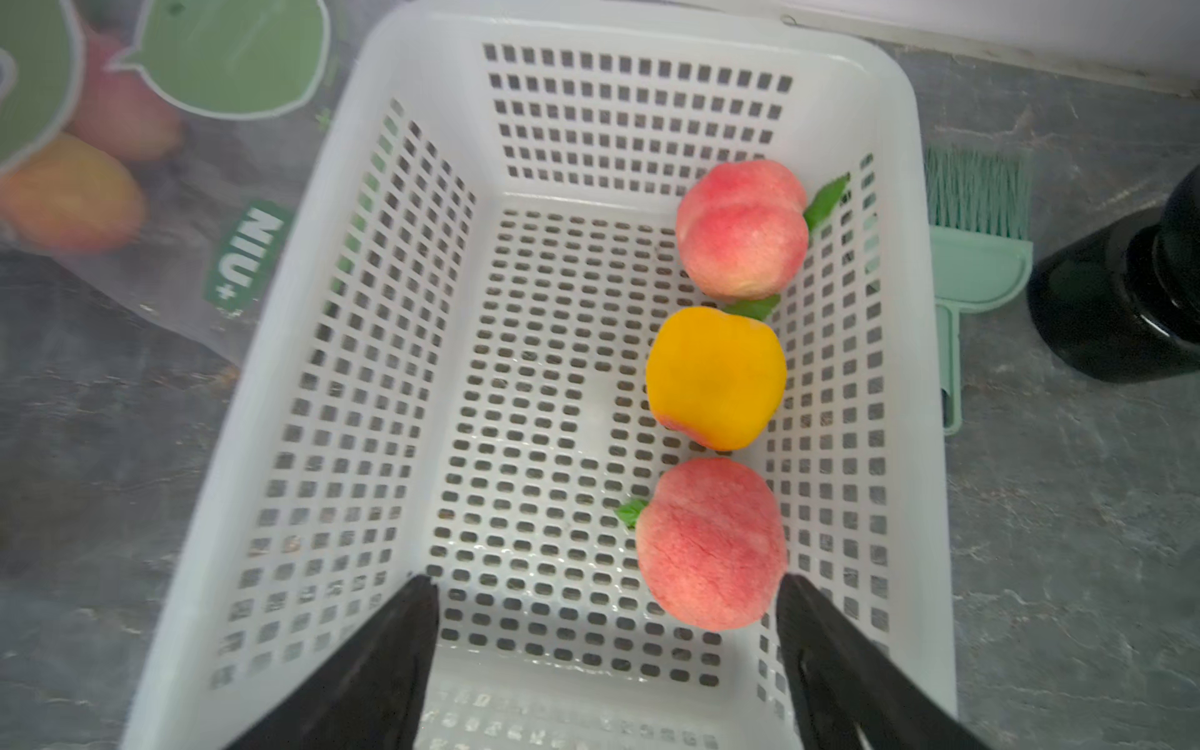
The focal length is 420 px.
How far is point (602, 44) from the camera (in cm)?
20.7
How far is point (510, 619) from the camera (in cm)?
23.7
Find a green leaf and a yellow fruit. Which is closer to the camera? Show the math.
Green leaf: at (827, 199), depth ≈ 22.3 cm
Yellow fruit: at (714, 365), depth ≈ 20.3 cm
Compare the depths: 20.3 < 22.3
Answer: yellow fruit
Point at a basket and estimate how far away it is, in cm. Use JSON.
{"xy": [444, 435], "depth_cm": 26.2}
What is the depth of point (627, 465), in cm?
25.4
